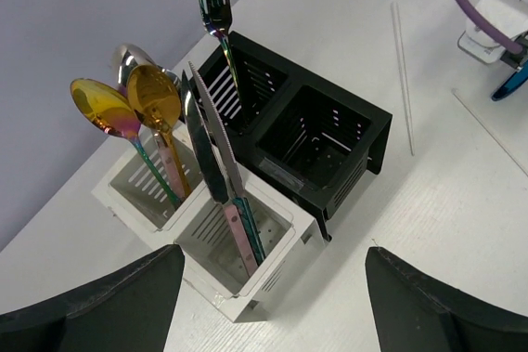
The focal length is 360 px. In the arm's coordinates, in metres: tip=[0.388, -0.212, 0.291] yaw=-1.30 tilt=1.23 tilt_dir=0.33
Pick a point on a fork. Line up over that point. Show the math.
Fork: at (213, 5)
Where the gripper would land: (317, 310)
Error right in the picture ≈ -0.079 m
Error up in the picture ≈ 0.261 m
Picture right, in the arm's axes = (cos(yaw), sin(yaw)) = (cos(-1.30), sin(-1.30)) = (0.267, -0.964)
Picture up, in the arm's axes = (-sin(yaw), cos(yaw)) = (0.964, 0.267)
Move = error right × picture right + error up × picture up = -0.079 × (0.267, -0.964) + 0.261 × (0.964, 0.267) = (0.231, 0.146) m
Target = tip + move = (0.388, -0.212) + (0.231, 0.146) = (0.619, -0.066) m
Distance to move = √(0.231² + 0.146²) = 0.273 m
Lined up already (within 0.02 m)? 0.273 ≥ 0.02, so no
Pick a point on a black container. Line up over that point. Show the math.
Black container: at (309, 136)
Where the gripper would land: (317, 310)
Error right in the picture ≈ -0.002 m
Error up in the picture ≈ 0.188 m
Picture right, in the arm's axes = (cos(yaw), sin(yaw)) = (cos(-1.30), sin(-1.30)) = (0.267, -0.964)
Picture up, in the arm's axes = (-sin(yaw), cos(yaw)) = (0.964, 0.267)
Move = error right × picture right + error up × picture up = -0.002 × (0.267, -0.964) + 0.188 × (0.964, 0.267) = (0.181, 0.052) m
Target = tip + move = (0.388, -0.212) + (0.181, 0.052) = (0.569, -0.160) m
Distance to move = √(0.181² + 0.052²) = 0.188 m
Lined up already (within 0.02 m)? 0.188 ≥ 0.02, so no
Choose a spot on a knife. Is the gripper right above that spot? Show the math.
Knife: at (216, 125)
Where the gripper would land: (317, 310)
Error right in the picture ≈ -0.063 m
Error up in the picture ≈ 0.123 m
Picture right, in the arm's axes = (cos(yaw), sin(yaw)) = (cos(-1.30), sin(-1.30)) = (0.267, -0.964)
Picture up, in the arm's axes = (-sin(yaw), cos(yaw)) = (0.964, 0.267)
Move = error right × picture right + error up × picture up = -0.063 × (0.267, -0.964) + 0.123 × (0.964, 0.267) = (0.102, 0.094) m
Target = tip + move = (0.388, -0.212) + (0.102, 0.094) = (0.490, -0.118) m
Distance to move = √(0.102² + 0.094²) = 0.139 m
Lined up (within 0.02 m)? 0.139 ≥ 0.02, so no
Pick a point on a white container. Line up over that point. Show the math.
White container: at (127, 190)
Where the gripper would land: (317, 310)
Error right in the picture ≈ -0.179 m
Error up in the picture ≈ 0.105 m
Picture right, in the arm's axes = (cos(yaw), sin(yaw)) = (cos(-1.30), sin(-1.30)) = (0.267, -0.964)
Picture up, in the arm's axes = (-sin(yaw), cos(yaw)) = (0.964, 0.267)
Move = error right × picture right + error up × picture up = -0.179 × (0.267, -0.964) + 0.105 × (0.964, 0.267) = (0.053, 0.201) m
Target = tip + move = (0.388, -0.212) + (0.053, 0.201) = (0.441, -0.011) m
Distance to move = √(0.053² + 0.201²) = 0.208 m
Lined up already (within 0.02 m)? 0.208 ≥ 0.02, so no
